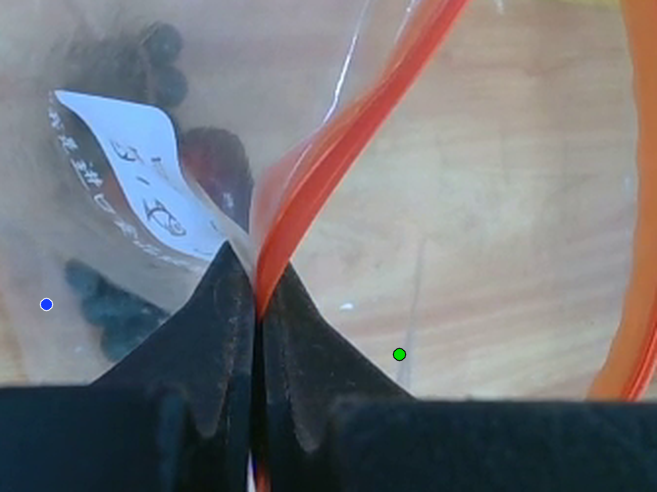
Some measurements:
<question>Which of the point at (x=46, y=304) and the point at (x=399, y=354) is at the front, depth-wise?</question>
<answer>The point at (x=46, y=304)</answer>
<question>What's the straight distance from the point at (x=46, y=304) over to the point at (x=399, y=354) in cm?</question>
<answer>18.2 centimetres</answer>
